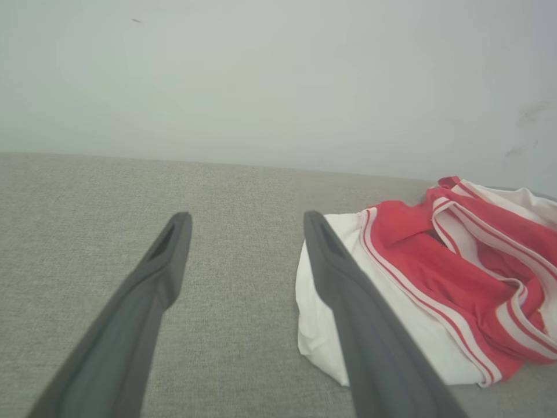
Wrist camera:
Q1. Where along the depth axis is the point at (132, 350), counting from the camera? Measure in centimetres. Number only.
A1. 5.8

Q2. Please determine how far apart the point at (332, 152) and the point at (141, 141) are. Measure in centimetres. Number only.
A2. 39.2

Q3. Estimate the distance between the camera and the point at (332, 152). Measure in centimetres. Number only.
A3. 62.1

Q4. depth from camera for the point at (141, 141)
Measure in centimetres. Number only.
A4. 52.5

